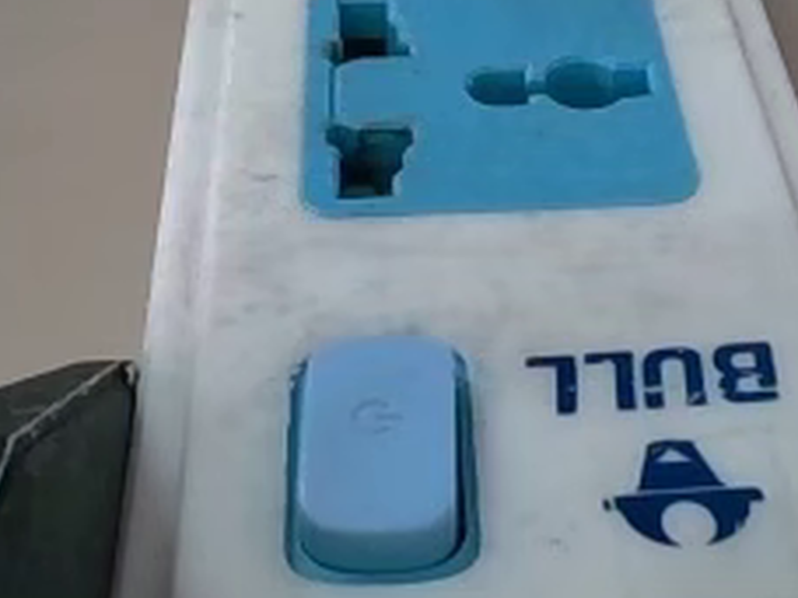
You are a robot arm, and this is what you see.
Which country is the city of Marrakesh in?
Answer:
Morocco
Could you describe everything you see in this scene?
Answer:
A scuffed white power strip fills most of the view, with a blue socket panel at the top and a pale-blue rocker switch below it. Dark blue BULL lettering and a logo with a hat appear upside down beside the switch. A dark, angular object pokes in at the lower left against a plain brownish-grey background.
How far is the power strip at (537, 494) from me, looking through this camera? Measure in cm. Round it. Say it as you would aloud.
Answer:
nine centimetres
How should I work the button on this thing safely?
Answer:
Press it gently with dry hands.
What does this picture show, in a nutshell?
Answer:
It shows a close-up of a white power strip with a blue socket and a light-blue switch.
